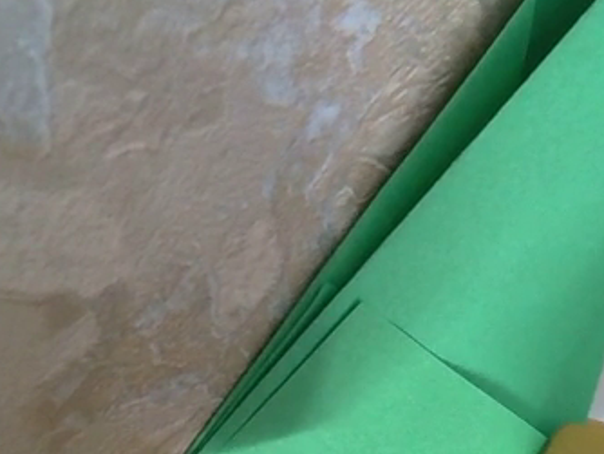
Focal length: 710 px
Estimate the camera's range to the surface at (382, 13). It's roughly 7.3 centimetres from the lens.
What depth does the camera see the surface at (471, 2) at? 8.3 centimetres or so.
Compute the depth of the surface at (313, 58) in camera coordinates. Depth: 6.9 centimetres.
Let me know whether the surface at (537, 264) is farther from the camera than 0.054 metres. yes
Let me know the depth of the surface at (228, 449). I'd say 8.8 centimetres.
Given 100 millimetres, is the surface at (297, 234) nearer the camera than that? yes
